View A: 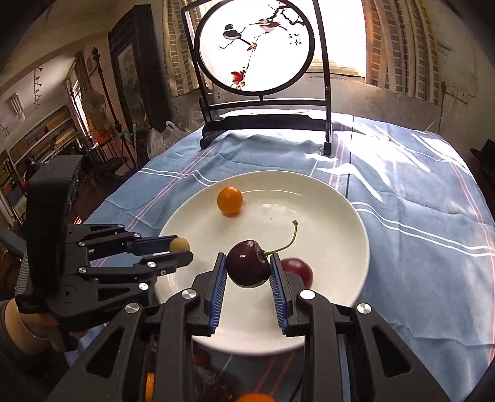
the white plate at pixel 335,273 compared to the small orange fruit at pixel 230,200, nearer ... the white plate
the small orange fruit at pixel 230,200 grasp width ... 36 mm
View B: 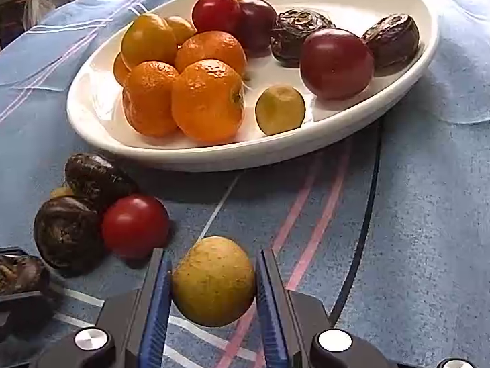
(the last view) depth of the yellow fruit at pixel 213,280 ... 114 mm
